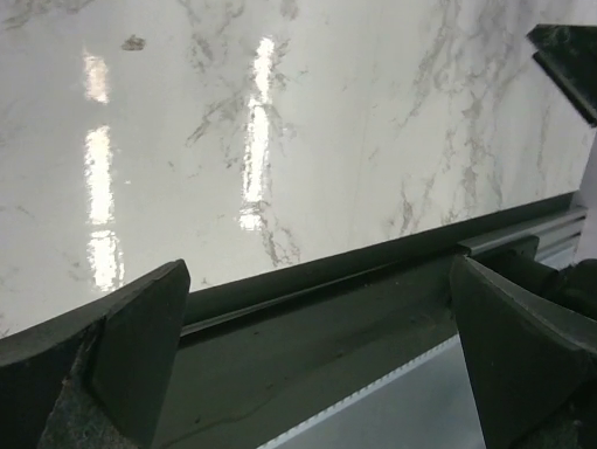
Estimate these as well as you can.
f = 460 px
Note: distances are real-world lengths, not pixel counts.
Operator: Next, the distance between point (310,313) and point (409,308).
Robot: 13.9 cm.
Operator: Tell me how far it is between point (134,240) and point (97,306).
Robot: 14.7 cm.
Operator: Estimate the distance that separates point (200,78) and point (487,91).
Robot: 30.0 cm.
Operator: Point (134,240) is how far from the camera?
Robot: 24.7 cm.
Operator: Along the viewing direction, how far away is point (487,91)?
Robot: 42.4 cm.
